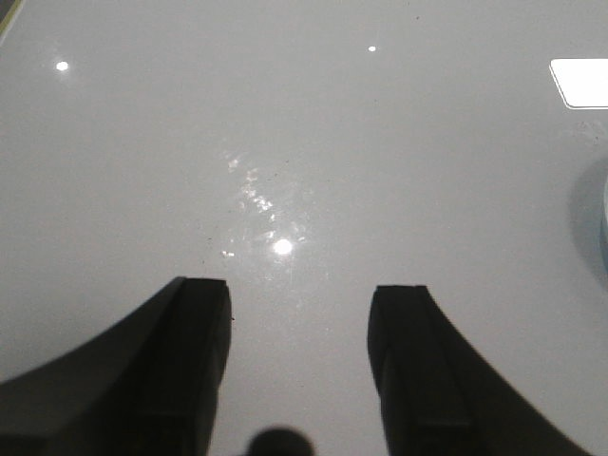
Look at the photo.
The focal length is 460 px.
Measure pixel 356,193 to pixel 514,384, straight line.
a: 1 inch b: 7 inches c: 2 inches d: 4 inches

b

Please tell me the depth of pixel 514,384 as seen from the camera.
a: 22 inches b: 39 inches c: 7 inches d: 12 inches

d

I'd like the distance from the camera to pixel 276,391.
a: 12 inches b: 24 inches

a

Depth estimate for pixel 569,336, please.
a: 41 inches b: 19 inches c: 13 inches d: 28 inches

c

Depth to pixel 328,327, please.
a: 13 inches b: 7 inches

a

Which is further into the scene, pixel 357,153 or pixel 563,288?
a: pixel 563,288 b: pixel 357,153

b

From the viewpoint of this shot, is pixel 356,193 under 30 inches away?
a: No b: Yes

b

